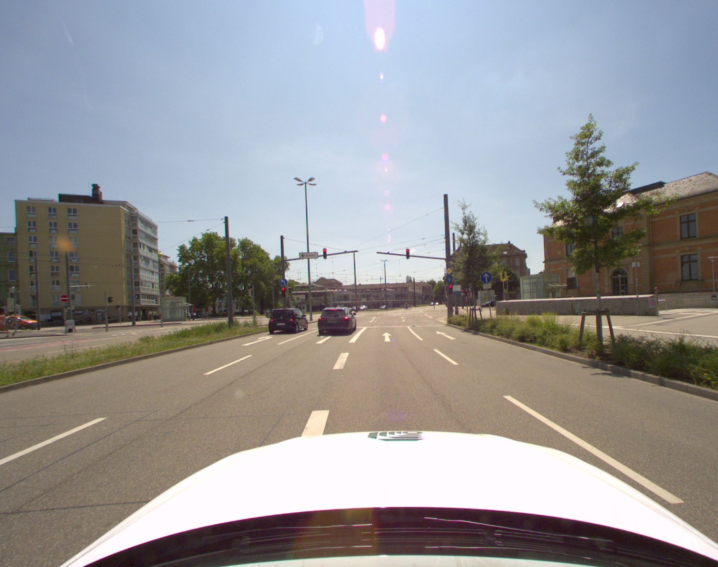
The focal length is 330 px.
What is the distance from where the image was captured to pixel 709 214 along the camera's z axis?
97.5ft

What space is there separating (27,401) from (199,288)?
79.5 metres

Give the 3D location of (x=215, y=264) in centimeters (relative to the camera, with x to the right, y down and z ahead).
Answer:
(-3193, -401, 7942)

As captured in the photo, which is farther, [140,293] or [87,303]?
[140,293]

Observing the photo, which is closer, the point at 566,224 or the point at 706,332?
the point at 566,224

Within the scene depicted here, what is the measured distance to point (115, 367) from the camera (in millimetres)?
9370

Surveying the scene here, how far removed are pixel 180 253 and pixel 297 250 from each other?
66.7 metres

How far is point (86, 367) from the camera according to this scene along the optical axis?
8.70 meters

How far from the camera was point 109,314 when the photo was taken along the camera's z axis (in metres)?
69.5

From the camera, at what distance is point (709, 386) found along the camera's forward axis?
4845mm

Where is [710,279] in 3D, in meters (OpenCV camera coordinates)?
(34.32, -0.46, 29.35)

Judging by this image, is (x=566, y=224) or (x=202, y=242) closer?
(x=566, y=224)

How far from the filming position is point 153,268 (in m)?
84.3

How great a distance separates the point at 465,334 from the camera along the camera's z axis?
16.3 meters

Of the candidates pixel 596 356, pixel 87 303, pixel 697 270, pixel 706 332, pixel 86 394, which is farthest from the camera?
pixel 87 303

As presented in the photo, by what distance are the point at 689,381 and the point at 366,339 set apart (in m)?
11.3

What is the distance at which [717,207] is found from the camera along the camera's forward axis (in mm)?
29226

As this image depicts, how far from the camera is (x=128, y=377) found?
8.00 meters

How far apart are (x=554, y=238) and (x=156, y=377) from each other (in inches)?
424

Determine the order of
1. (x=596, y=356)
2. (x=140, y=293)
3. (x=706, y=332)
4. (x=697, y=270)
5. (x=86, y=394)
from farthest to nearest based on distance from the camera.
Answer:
1. (x=140, y=293)
2. (x=697, y=270)
3. (x=706, y=332)
4. (x=596, y=356)
5. (x=86, y=394)

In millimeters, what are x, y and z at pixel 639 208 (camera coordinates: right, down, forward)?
(6850, -1806, 7603)

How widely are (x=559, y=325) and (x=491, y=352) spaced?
135 inches

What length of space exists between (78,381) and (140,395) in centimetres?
263
